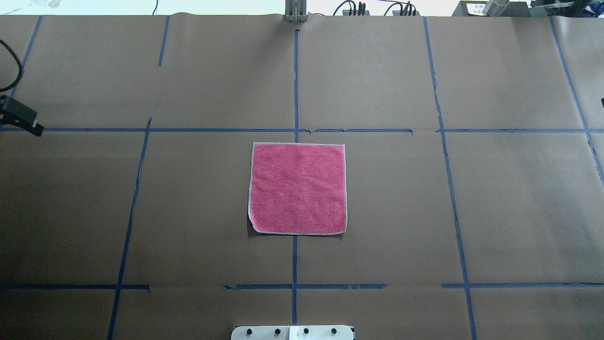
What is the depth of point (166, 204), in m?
0.822
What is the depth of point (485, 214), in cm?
82.0
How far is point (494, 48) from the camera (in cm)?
99.6
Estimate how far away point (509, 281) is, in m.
0.764
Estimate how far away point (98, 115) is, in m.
0.904
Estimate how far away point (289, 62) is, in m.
0.977
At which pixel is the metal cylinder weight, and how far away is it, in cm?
(493, 8), 107.7 cm
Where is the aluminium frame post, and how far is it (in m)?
(295, 10), 0.990 m
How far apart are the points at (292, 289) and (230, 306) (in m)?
0.144
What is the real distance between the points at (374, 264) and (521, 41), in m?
0.832
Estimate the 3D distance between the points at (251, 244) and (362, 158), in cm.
35.7
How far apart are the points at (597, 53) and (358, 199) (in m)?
0.871
